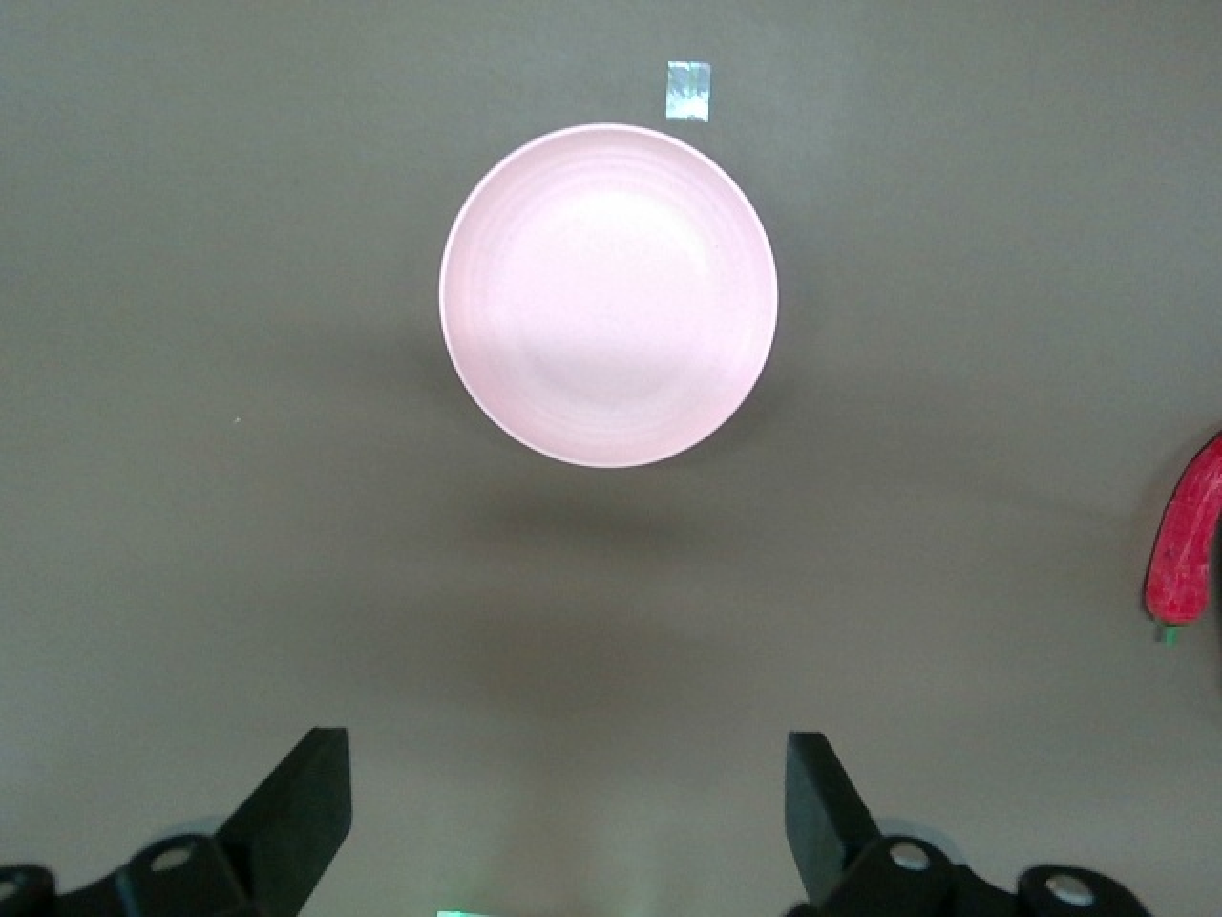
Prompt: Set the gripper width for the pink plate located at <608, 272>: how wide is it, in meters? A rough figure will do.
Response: Somewhere near 0.20 meters.

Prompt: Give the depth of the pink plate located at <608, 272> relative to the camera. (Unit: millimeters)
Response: Roughly 445 millimeters.

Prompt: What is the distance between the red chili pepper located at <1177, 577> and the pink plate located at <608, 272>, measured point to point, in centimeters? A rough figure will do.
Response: It comes to 42 centimeters.

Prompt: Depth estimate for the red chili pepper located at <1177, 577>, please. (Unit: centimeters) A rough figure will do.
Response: Around 49 centimeters.

